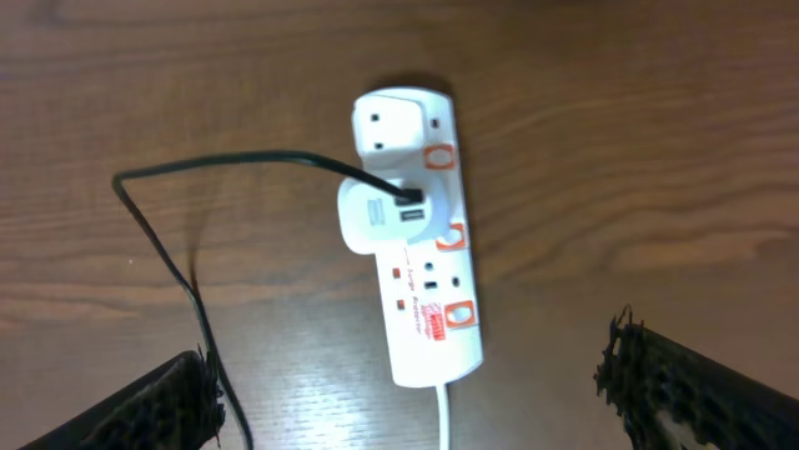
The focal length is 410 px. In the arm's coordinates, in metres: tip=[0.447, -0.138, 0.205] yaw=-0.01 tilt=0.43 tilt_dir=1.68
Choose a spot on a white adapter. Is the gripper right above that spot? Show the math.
White adapter: pixel (412, 233)
Spot straight below the gripper: (412, 272)
Error right in the image ≈ 0.001 m
Error up in the image ≈ 0.029 m
Image right, in the arm's axes = (cos(yaw), sin(yaw)) = (cos(-0.01), sin(-0.01)) = (1.000, -0.010)
Image up, in the arm's axes = (-sin(yaw), cos(yaw)) = (0.010, 1.000)
Move = error right * image right + error up * image up = 0.001 * (1.000, -0.010) + 0.029 * (0.010, 1.000) = (0.001, 0.029) m
Goal = tip + move = (0.447, -0.138) + (0.001, 0.029) = (0.448, -0.109) m
Distance to move = sqrt(0.001^2 + 0.029^2) = 0.029 m
Lined up (within 0.02 m)? 0.029 >= 0.02, so no
